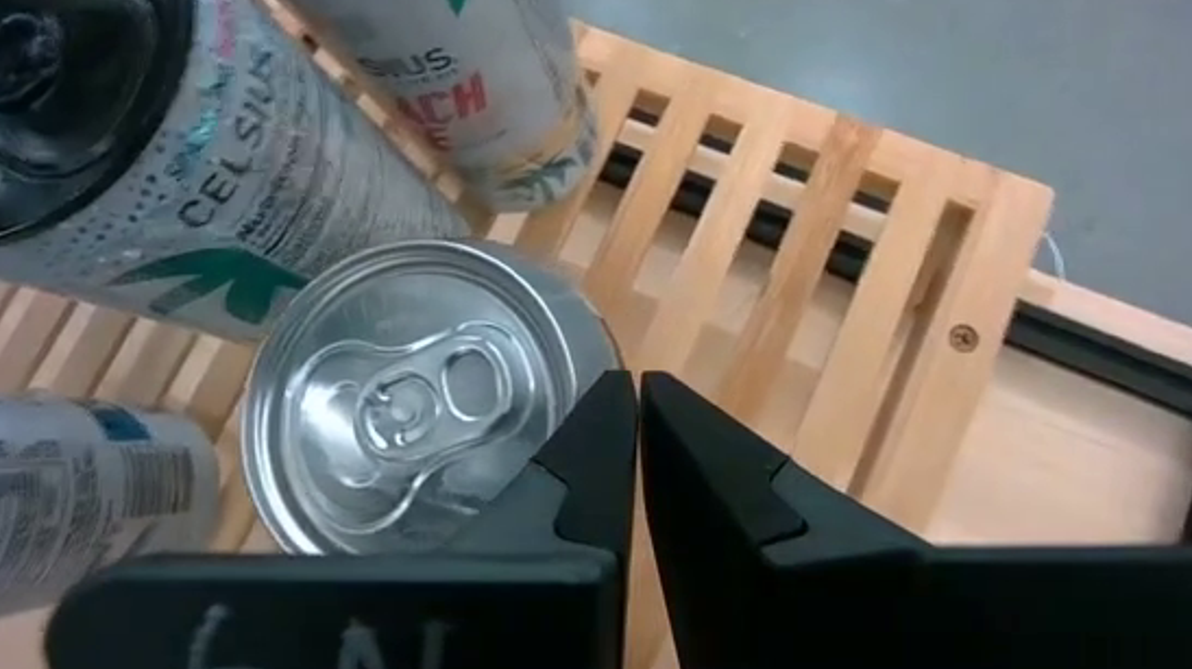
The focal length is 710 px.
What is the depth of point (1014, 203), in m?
0.220
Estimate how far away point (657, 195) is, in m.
0.238
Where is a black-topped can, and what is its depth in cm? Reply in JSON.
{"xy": [18, 53], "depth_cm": 9.3}
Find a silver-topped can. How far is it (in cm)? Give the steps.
Position in the image: (399, 402)
Endpoints: (272, 530), (525, 260)
Size in the image = √((525 − 272)² + (530 − 260)²) = 370 px
Physical size ≈ 5.5 cm
Distance = focal length × physical size ÷ size in the image = 710 × 5.5 ÷ 370 = 10.6 cm
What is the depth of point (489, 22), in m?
0.147
